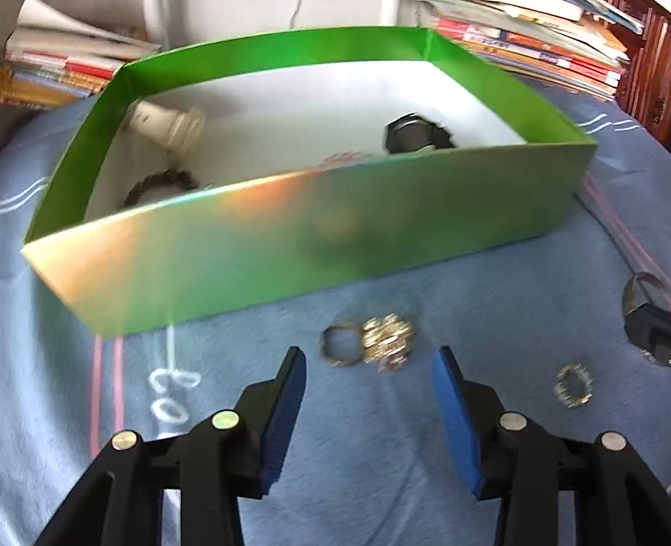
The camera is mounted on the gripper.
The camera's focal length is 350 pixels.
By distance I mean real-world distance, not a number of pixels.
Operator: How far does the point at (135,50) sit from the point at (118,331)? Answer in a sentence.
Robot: The point at (118,331) and the point at (135,50) are 38 cm apart.
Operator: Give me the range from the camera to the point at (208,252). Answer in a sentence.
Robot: In camera coordinates, the point at (208,252) has a depth of 13 cm.
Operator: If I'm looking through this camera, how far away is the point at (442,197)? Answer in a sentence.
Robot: The point at (442,197) sits 14 cm from the camera.
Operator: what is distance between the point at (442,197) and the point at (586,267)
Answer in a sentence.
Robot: Going straight from the point at (442,197) to the point at (586,267) covers 13 cm.
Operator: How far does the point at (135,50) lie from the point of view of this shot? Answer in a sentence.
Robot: The depth of the point at (135,50) is 32 cm.
